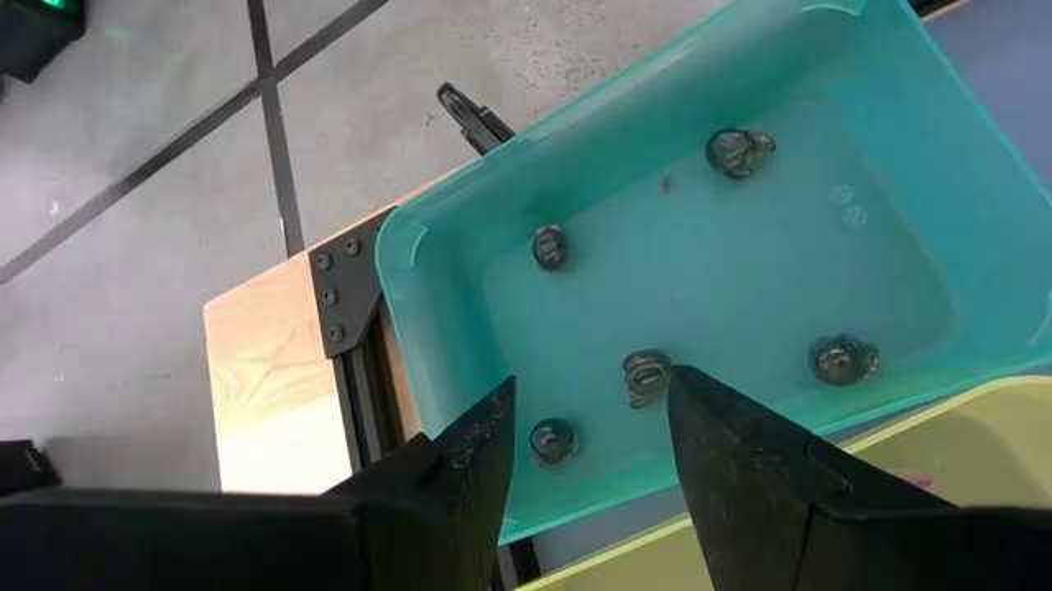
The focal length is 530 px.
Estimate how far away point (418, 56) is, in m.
1.358
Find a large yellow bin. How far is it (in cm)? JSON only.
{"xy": [965, 448], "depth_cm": 17.0}
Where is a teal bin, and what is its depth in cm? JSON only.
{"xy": [878, 240], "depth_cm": 18.8}
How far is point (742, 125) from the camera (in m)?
0.208
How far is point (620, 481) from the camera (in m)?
0.197
